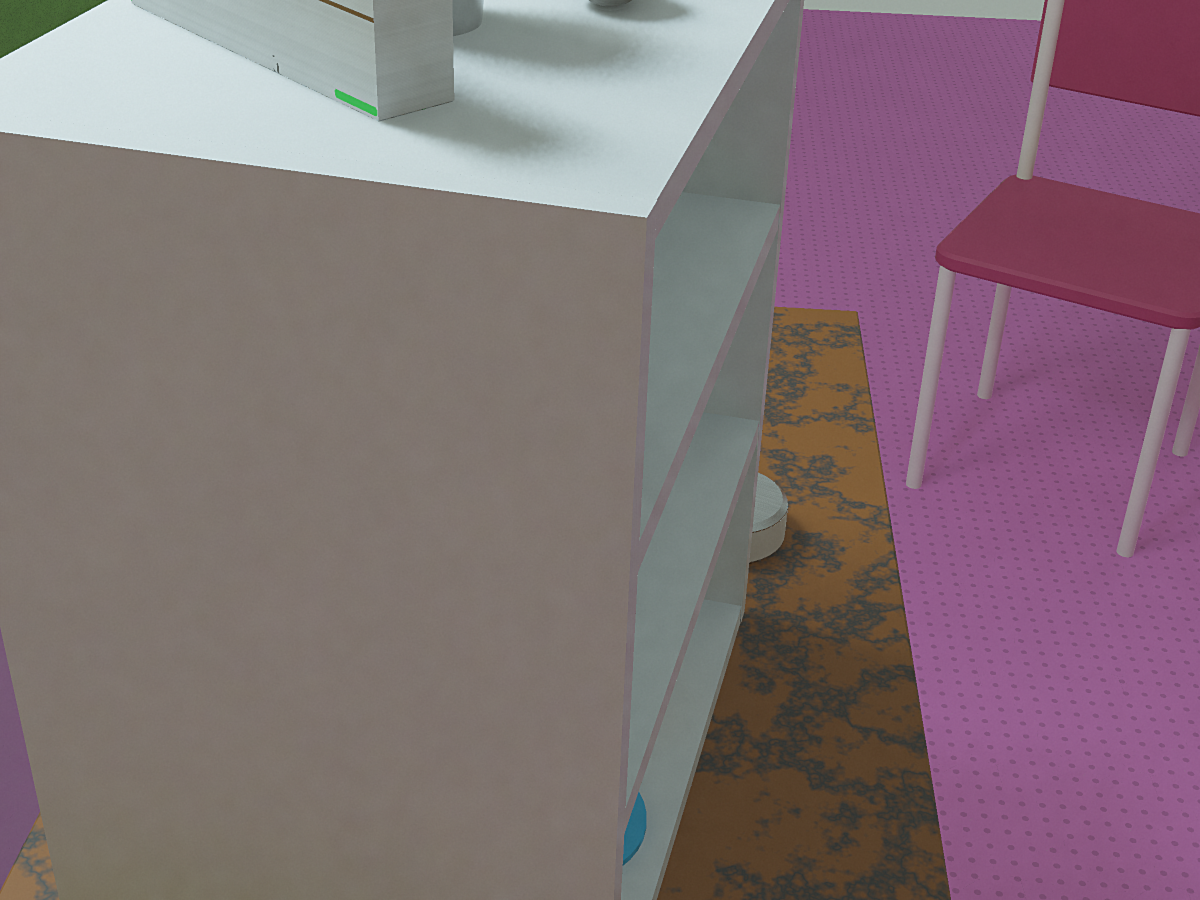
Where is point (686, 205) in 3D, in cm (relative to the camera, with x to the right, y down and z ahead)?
(4.9, -13.9, 90.7)

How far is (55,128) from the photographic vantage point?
23.09 inches

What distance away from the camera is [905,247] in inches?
146.11

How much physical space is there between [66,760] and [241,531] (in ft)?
0.613

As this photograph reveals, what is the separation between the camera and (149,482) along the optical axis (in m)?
0.652

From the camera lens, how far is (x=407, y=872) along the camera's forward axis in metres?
0.734

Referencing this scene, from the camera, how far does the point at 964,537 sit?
2.716 m

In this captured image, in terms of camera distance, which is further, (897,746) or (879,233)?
(879,233)

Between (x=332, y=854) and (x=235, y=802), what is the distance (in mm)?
51

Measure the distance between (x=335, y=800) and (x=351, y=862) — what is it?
0.038m

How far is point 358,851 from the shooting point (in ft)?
2.414

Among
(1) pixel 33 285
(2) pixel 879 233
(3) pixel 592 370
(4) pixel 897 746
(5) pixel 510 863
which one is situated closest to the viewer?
(3) pixel 592 370

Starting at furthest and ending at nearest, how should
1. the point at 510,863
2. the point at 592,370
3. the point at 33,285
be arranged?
1. the point at 510,863
2. the point at 33,285
3. the point at 592,370

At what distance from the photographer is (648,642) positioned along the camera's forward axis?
2.629ft

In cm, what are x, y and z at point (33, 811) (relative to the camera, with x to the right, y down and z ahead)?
(-62.7, 40.0, 176.0)

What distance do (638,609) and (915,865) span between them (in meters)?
0.229

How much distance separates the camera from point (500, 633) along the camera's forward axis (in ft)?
2.116

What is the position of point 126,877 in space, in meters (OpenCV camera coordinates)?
(-0.235, 0.212, 0.790)

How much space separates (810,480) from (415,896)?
57.6 cm

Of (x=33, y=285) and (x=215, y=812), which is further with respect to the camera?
(x=215, y=812)

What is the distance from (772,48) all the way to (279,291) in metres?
0.386

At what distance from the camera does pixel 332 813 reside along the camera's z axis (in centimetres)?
72.7
